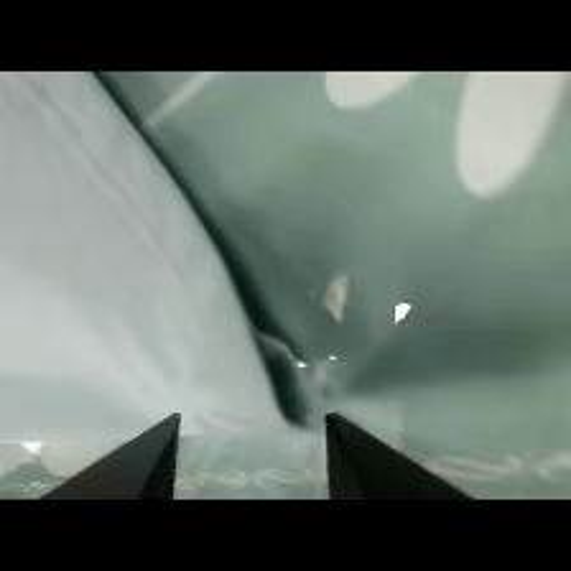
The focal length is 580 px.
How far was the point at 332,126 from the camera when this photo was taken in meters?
0.12

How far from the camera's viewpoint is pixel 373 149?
12.4cm

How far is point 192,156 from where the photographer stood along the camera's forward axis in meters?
0.15

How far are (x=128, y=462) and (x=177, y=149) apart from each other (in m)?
0.08

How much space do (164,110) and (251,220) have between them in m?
0.04

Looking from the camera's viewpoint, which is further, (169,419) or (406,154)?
(169,419)

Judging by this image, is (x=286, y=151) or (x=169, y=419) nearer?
(x=286, y=151)

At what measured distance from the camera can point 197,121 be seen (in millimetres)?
139

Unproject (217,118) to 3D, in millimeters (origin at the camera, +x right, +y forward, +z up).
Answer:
(-7, 136, 46)

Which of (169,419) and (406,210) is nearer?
(406,210)

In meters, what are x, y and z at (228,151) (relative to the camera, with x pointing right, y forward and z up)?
(-0.005, 0.141, 0.040)

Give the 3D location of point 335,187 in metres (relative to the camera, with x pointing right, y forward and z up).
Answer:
(0.020, 0.135, 0.030)

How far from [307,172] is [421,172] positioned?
0.086 feet

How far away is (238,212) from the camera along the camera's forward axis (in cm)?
15.4

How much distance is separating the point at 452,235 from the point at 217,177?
0.06 m

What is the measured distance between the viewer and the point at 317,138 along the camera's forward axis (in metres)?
0.13

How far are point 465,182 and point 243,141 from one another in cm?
5.1

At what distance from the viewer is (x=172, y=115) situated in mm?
141

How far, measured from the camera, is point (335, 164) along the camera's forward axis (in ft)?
0.43

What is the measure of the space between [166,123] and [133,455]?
3.38 inches

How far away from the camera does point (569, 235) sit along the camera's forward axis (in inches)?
4.68
